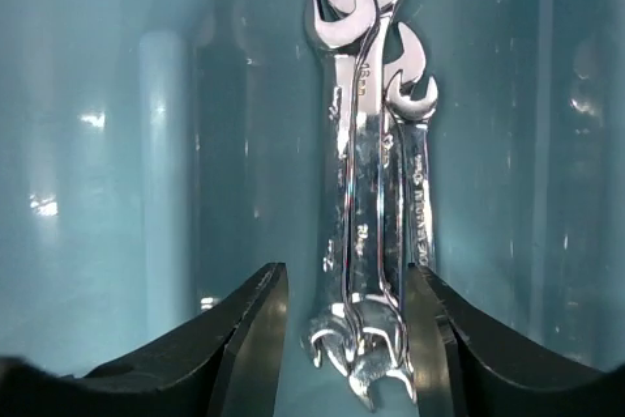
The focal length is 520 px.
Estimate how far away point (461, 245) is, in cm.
20.2
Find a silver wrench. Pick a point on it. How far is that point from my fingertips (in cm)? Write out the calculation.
Where the fingertips would meet: pixel (343, 275), depth ≈ 14.9 cm
Silver wrench: pixel (341, 41), depth ≈ 20.0 cm
Forward = object depth - fingertip depth = 20.0 - 14.9 = 5.1 cm
Right of the fingertips ≈ -0.1 cm
Down from the fingertips ≈ -8.4 cm
Total distance = √(forward² + right² + down²) = √(5.1² + (-0.1)² + (-8.4)²) = 9.8 cm
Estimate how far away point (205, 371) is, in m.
0.075
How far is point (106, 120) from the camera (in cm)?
20.7
